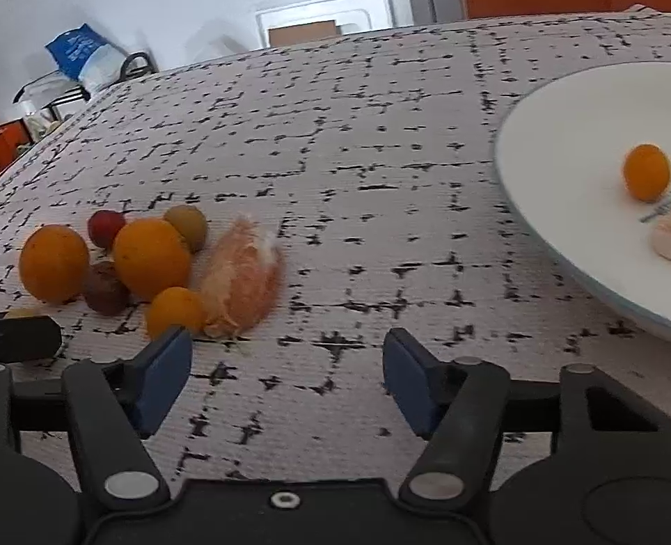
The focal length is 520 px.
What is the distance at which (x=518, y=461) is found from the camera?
139 millimetres

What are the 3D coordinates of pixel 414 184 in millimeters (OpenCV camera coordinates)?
(41, -45, 266)

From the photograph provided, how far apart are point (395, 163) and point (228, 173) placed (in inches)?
3.98

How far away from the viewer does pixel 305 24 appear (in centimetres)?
160.9

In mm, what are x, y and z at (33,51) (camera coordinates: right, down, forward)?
(-1303, -938, 1827)

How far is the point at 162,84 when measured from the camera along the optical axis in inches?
20.42

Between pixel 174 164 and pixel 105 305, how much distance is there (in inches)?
5.52

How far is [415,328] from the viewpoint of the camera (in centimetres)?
19.4

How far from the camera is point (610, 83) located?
9.51 inches

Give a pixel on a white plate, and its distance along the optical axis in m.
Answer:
[536,198], 0.190 m

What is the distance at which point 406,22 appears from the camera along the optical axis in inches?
61.83

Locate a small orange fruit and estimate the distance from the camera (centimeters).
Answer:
[647, 170], 19.8 centimeters

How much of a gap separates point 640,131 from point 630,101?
0.060ft

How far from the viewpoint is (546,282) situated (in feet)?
0.641

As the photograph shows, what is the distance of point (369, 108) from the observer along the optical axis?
0.342m

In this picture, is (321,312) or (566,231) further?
(321,312)

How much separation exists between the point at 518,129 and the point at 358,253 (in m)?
0.093

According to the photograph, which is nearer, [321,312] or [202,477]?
[202,477]
